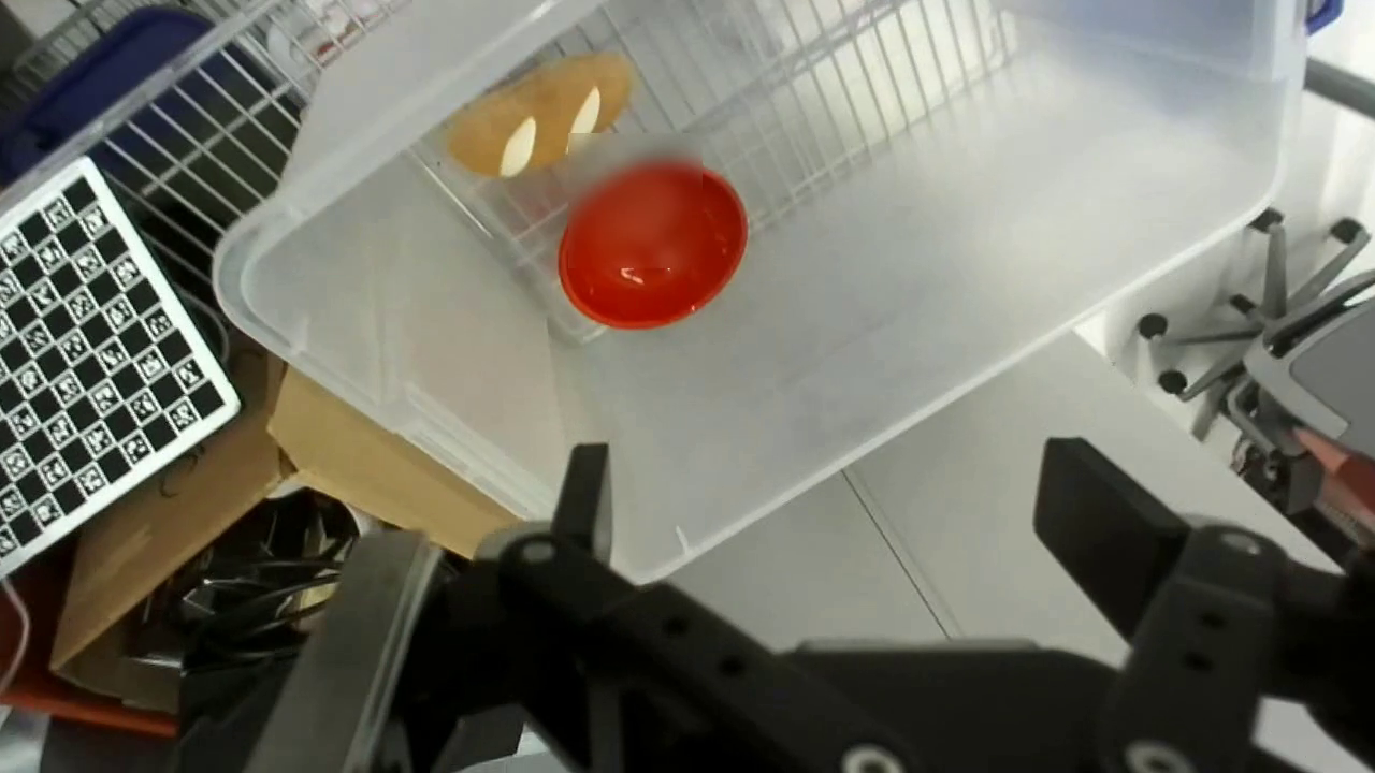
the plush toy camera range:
53 cm
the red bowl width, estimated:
16 cm
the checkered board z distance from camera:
51 cm
